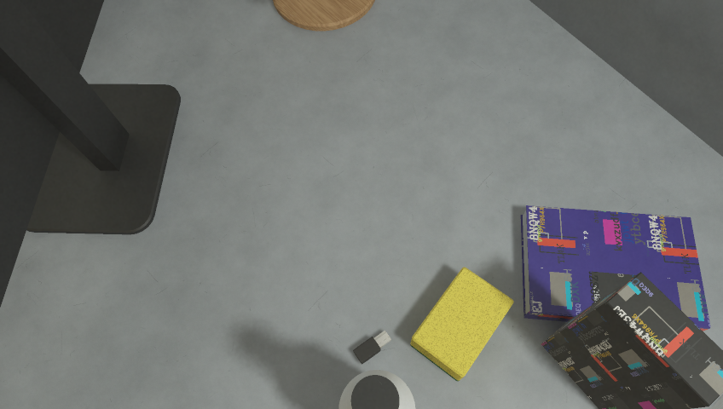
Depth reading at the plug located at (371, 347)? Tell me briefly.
About 54 cm.
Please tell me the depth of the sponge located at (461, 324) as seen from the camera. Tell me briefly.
Looks like 52 cm.
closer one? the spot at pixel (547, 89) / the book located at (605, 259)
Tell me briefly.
The book located at (605, 259), it seems.
